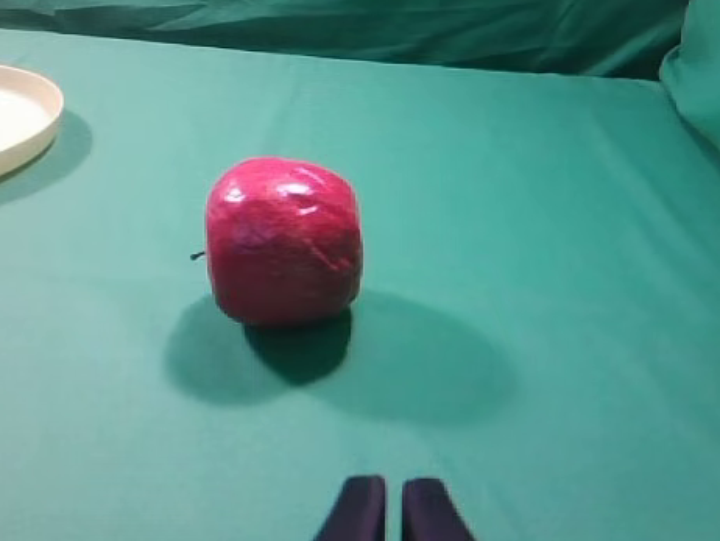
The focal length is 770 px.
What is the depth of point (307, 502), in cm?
29.3
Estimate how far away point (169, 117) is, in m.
0.564
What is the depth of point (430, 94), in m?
0.624
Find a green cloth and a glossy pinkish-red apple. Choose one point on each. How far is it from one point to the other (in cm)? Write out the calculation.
Green cloth: pixel (636, 384), depth ~ 35.6 cm
Glossy pinkish-red apple: pixel (284, 236), depth ~ 32.5 cm
Gap across the image ~ 17.1 cm
Depth gap = 35.6 - 32.5 = 3.1 cm
Straight-line distance = sqrt(gap across the image**2 + depth gap**2) = sqrt(17.1**2 + 3.1**2) = 17.4 cm
